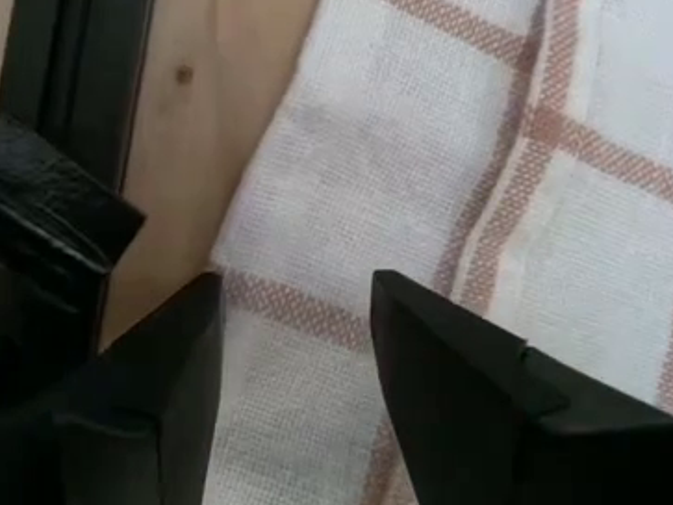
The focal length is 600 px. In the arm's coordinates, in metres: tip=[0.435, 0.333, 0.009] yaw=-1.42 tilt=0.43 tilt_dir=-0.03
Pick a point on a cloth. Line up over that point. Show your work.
Cloth: pixel (588, 182)
Spot straight below the gripper: (304, 303)
Gap right in the picture ≈ 0.058 m
Gap up in the picture ≈ 0.024 m
Picture right, in the arm's axes = (cos(yaw), sin(yaw)) = (cos(-1.42), sin(-1.42)) = (0.150, -0.989)
Picture up, in the arm's axes = (-sin(yaw), cos(yaw)) = (0.989, 0.150)
Move = gap right × picture right + gap up × picture up = 0.058 × (0.150, -0.989) + 0.024 × (0.989, 0.150) = (0.032, -0.054) m
Target = tip + move = (0.435, 0.333) + (0.032, -0.054) = (0.467, 0.279) m
Distance to move = √(0.032² + (-0.054)²) = 0.063 m
Already lined up (within 0.02 m)? 0.063 ≥ 0.02, so no
